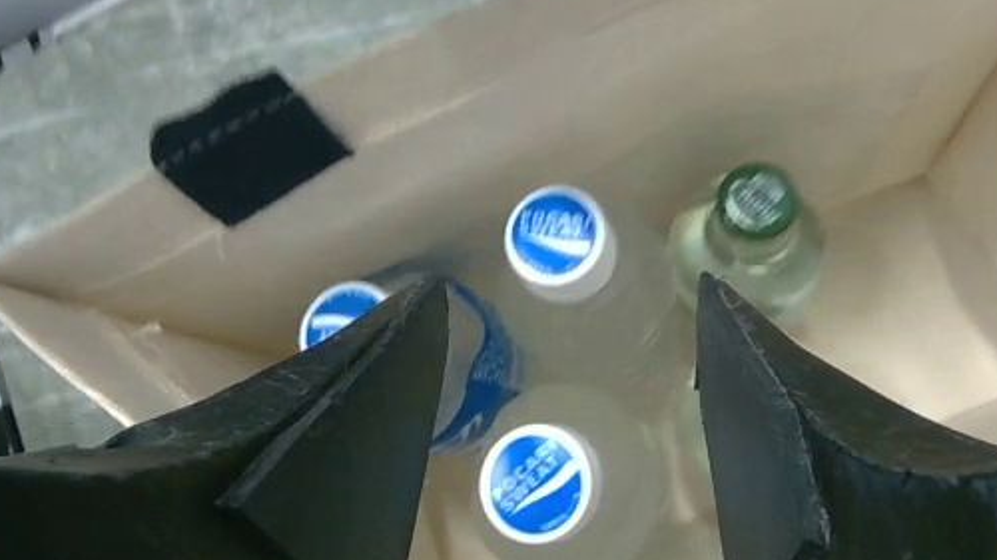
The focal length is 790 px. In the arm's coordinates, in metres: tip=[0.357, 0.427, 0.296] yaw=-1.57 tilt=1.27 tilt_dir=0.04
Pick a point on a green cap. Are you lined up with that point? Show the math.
Green cap: pixel (754, 206)
Where the gripper would land if it went straight down: (649, 434)
Gap right in the image ≈ 0.045 m
Gap up in the image ≈ 0.057 m
Image right, in the arm's axes = (cos(yaw), sin(yaw)) = (cos(-1.57), sin(-1.57)) = (0.001, -1.000)
Image up, in the arm's axes = (-sin(yaw), cos(yaw)) = (1.000, 0.001)
Move = gap right * image right + gap up * image up = 0.045 * (0.001, -1.000) + 0.057 * (1.000, 0.001) = (0.057, -0.045) m
Target = tip + move = (0.357, 0.427) + (0.057, -0.045) = (0.414, 0.382) m
Distance to move = sqrt(0.057^2 + (-0.045)^2) = 0.073 m
Lined up (within 0.02 m)? 0.073 >= 0.02, so no
